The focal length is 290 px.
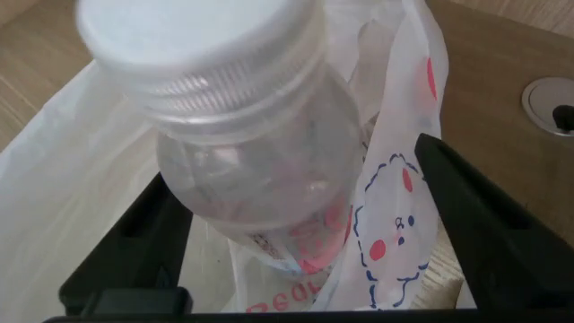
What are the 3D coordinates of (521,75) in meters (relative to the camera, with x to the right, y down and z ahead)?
(0.210, -0.076, 0.259)

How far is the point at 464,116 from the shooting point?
0.246m

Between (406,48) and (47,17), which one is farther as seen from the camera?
(47,17)

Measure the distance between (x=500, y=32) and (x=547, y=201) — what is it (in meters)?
0.176

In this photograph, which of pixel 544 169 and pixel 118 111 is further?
pixel 544 169

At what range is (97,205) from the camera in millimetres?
201

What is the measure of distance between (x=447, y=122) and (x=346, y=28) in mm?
124

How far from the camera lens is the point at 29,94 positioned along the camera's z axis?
32.7cm

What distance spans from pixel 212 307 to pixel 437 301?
0.482ft

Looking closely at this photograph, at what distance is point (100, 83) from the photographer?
16.5cm

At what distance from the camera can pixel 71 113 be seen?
0.156 meters

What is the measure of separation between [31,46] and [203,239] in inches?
14.45

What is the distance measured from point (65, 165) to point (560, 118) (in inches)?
13.79

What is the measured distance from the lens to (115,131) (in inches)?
7.07

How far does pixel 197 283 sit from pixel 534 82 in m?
0.322

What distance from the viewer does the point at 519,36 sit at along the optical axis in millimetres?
278

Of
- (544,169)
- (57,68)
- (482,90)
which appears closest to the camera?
(544,169)

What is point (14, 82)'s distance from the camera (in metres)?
0.339

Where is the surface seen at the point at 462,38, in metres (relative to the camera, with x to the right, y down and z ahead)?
(0.175, -0.123, 0.289)

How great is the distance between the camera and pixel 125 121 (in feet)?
0.595

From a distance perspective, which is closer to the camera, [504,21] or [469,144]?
[469,144]

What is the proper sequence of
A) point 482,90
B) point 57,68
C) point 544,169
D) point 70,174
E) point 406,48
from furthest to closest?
point 57,68
point 482,90
point 544,169
point 70,174
point 406,48

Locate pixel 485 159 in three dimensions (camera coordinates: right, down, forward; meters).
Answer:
(0.154, -0.001, 0.225)
